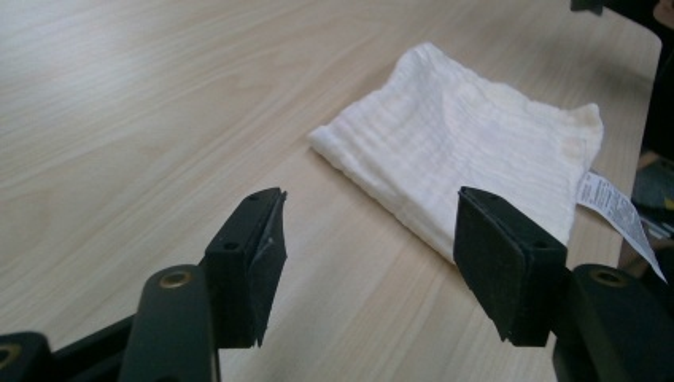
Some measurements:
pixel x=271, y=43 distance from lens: 255 millimetres
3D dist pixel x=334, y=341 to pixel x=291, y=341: 19 millimetres
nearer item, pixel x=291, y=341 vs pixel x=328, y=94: Pixel x=291, y=341
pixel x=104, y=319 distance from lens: 138 millimetres
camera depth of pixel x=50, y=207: 157 millimetres
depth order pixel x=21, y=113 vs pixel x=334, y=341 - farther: Pixel x=21, y=113
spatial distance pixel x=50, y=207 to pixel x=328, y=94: 166 millimetres
